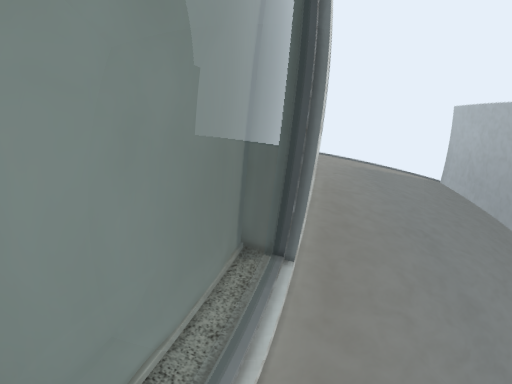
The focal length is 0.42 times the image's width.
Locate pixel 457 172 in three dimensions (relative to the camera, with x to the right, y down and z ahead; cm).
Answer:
(1016.0, -98.3, 738.0)

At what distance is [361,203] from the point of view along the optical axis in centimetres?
433.5

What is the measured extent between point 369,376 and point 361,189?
201.40 inches

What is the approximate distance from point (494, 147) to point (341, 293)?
9565 millimetres

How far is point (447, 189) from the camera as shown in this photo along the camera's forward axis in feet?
24.725

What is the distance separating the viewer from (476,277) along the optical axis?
5.830ft

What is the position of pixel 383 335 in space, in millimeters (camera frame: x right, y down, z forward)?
(1072, 1206, 1291)

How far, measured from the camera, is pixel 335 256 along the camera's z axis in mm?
2423

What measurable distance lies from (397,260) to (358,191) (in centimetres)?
310.1

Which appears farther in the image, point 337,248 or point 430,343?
point 337,248

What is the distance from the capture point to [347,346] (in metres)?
1.239

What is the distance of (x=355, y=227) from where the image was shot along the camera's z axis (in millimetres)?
3210

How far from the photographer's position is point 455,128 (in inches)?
298.77

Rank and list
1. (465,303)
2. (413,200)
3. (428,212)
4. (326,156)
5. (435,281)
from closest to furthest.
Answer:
(465,303)
(435,281)
(428,212)
(413,200)
(326,156)

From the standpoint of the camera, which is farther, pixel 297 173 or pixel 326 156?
pixel 326 156

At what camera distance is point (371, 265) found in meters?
2.254

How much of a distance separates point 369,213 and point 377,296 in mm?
2400

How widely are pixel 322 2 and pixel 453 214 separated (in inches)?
265.12

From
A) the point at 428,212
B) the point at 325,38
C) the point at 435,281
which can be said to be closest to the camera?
the point at 325,38

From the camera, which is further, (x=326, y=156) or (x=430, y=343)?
(x=326, y=156)

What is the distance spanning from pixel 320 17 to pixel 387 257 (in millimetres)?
2855

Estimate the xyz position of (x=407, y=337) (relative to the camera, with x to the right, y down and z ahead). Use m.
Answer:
(1.310, 1.258, 1.218)

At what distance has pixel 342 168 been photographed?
7975 millimetres
